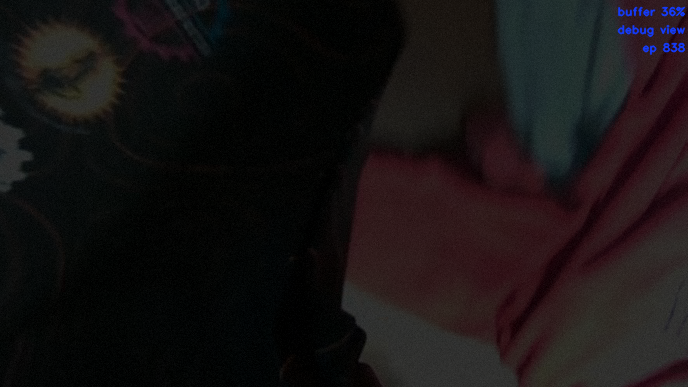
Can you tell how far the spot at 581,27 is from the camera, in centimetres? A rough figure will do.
Close to 19 centimetres.

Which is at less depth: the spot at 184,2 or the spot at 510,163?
The spot at 184,2, it seems.

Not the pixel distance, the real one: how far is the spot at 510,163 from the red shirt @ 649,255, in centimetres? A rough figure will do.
Somewhere around 8 centimetres.

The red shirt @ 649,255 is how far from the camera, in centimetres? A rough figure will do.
Roughly 22 centimetres from the viewpoint.

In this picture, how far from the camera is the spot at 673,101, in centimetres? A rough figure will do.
The spot at 673,101 sits about 20 centimetres away.

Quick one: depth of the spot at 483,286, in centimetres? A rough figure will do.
About 23 centimetres from the camera.

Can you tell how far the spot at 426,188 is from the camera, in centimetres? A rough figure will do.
The depth is 21 centimetres.

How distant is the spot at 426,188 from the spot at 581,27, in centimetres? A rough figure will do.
roughly 8 centimetres

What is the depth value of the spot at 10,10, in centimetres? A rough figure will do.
Close to 17 centimetres.

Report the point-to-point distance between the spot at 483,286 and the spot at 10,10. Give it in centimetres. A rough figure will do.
About 22 centimetres, straight-line.

